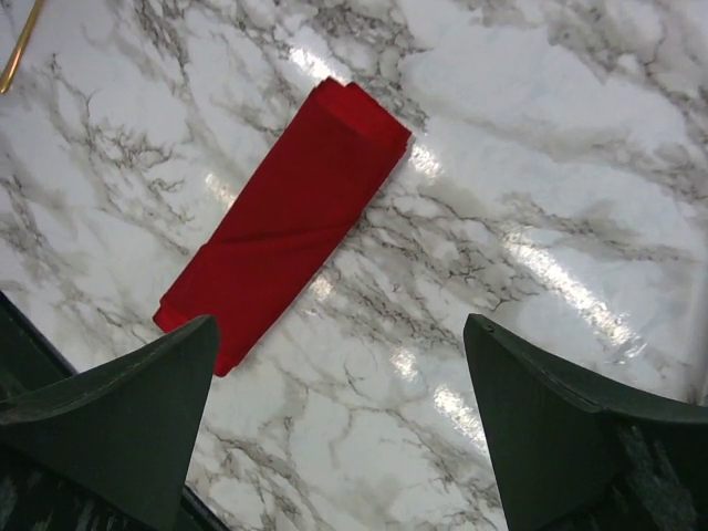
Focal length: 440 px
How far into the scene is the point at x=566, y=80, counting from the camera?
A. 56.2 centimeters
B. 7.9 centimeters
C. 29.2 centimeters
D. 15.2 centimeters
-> C
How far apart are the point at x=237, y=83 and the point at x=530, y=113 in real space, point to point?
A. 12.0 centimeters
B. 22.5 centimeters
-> B
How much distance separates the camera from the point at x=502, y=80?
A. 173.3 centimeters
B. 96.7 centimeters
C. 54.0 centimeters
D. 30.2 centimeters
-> D
